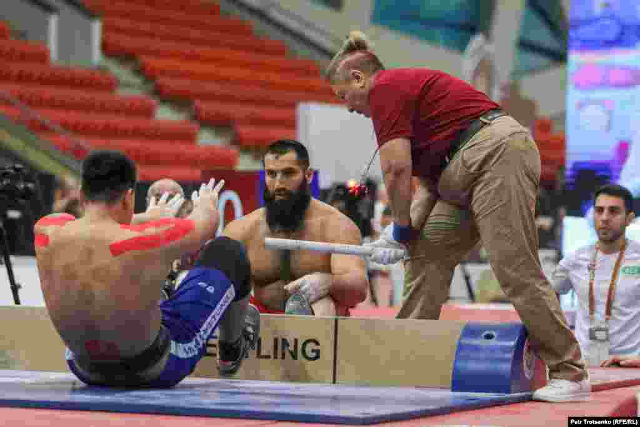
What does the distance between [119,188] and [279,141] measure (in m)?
3.54

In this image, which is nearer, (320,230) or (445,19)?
(320,230)

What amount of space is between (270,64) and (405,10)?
20.4 feet

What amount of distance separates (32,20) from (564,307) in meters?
15.9

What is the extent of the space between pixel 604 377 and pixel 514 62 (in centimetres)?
3624

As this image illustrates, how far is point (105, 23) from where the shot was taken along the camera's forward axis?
32837mm

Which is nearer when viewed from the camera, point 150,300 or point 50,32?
point 150,300

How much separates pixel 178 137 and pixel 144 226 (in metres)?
23.0

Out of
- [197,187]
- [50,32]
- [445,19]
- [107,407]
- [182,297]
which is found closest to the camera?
[107,407]

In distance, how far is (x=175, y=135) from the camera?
98.3 feet

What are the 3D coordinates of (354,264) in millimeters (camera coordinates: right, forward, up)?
(166, 10011, -246)

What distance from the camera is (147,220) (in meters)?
7.82

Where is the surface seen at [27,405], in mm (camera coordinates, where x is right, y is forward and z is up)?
(-920, 6565, -603)

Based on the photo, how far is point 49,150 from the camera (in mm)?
23956

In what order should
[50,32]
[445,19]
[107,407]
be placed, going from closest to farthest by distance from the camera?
[107,407] → [50,32] → [445,19]

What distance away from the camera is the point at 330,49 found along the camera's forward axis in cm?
3930

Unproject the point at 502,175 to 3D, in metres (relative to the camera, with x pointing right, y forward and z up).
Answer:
(0.68, 7.79, 0.14)

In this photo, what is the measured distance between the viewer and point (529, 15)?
151 ft

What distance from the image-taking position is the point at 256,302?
10398 millimetres

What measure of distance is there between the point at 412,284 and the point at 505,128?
937 mm

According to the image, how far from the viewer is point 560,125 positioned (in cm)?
4571

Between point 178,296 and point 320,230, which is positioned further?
point 320,230

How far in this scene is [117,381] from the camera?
7466 mm
